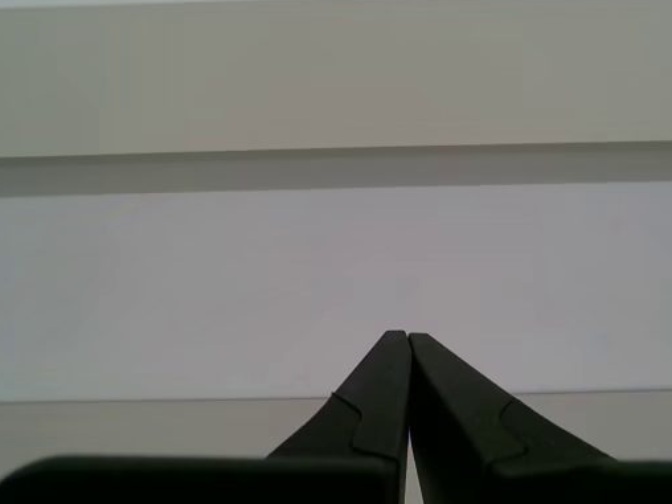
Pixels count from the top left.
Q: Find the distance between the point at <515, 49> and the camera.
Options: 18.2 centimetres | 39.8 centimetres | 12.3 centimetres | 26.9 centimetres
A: 39.8 centimetres
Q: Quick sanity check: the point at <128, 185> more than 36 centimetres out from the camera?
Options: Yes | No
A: Yes
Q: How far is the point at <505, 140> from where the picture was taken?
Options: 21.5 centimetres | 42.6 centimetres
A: 42.6 centimetres
